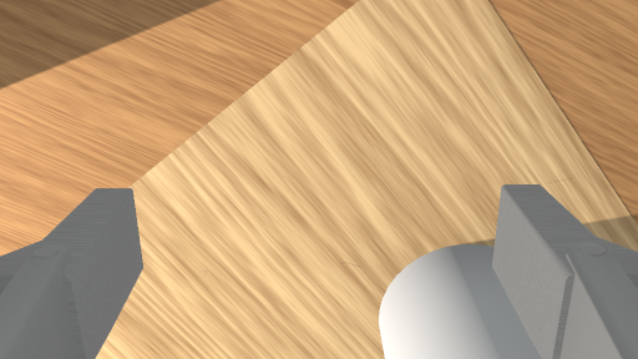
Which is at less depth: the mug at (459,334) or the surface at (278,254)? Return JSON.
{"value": "mug at (459,334)"}
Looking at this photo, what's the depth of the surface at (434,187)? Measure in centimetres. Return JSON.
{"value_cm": 24.6}
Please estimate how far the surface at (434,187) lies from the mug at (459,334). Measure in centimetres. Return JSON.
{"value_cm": 6.4}
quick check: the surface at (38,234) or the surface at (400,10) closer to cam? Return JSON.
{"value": "surface at (400,10)"}
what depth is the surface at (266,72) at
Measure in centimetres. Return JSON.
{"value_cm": 22.7}
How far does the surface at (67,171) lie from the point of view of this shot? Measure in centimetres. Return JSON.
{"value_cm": 24.1}
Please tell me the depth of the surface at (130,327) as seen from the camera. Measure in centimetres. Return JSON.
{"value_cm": 27.1}
